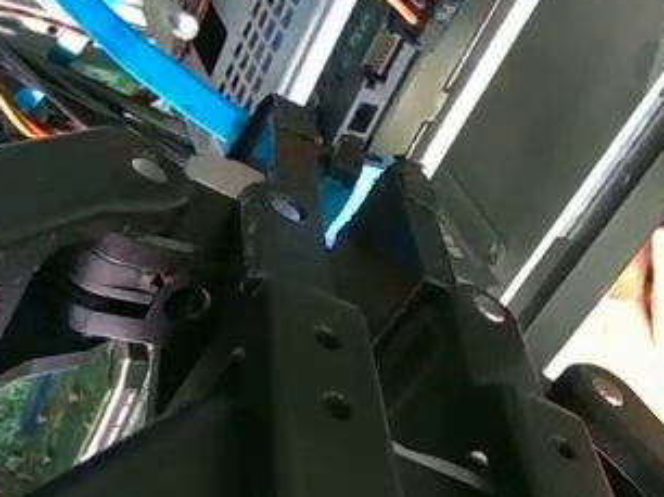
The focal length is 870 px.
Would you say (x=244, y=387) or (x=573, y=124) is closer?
(x=244, y=387)

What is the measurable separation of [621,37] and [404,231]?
12.5 centimetres

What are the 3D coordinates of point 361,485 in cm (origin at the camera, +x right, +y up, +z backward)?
(0.2, -2.0, -7.4)

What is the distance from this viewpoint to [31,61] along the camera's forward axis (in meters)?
0.259

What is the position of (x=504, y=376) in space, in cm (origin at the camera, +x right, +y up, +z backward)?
(2.2, -1.6, -11.1)

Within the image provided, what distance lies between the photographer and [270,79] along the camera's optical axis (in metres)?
0.215

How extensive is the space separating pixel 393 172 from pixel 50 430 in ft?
0.950

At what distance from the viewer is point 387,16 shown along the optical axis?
19.3 cm

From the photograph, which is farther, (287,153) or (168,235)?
(287,153)

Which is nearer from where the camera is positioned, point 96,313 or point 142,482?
point 142,482

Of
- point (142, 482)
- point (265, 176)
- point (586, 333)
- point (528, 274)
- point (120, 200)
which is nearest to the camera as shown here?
point (142, 482)

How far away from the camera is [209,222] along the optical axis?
116 mm

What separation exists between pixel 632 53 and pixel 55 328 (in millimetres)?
176

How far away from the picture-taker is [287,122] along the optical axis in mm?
144

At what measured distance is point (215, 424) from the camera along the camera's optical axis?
8.2cm

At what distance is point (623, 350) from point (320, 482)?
47.8 centimetres

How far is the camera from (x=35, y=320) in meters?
0.102

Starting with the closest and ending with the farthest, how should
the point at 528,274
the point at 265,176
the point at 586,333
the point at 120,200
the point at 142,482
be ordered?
the point at 142,482
the point at 120,200
the point at 265,176
the point at 528,274
the point at 586,333

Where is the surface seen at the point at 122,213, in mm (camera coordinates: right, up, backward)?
(-25, 4, -100)

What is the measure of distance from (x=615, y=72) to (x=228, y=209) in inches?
5.80

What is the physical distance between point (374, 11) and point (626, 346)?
37.4 centimetres

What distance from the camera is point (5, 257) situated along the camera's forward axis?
0.084 m

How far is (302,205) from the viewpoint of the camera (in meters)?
0.123
